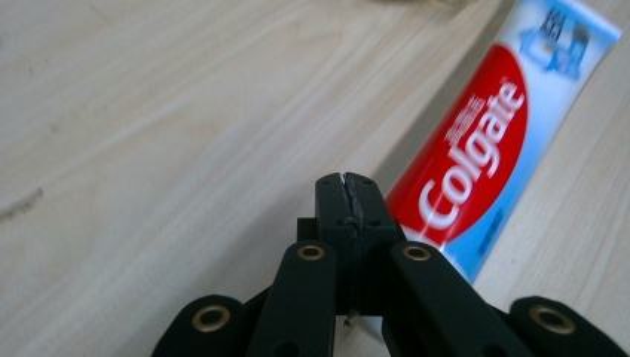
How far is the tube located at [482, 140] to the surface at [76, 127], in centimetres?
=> 16.6
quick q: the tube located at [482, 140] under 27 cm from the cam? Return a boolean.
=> true
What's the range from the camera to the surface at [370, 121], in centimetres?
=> 14.9
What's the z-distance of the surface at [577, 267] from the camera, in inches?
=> 5.2
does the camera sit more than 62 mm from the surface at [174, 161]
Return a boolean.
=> true
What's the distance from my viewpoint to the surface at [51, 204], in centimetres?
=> 12.4
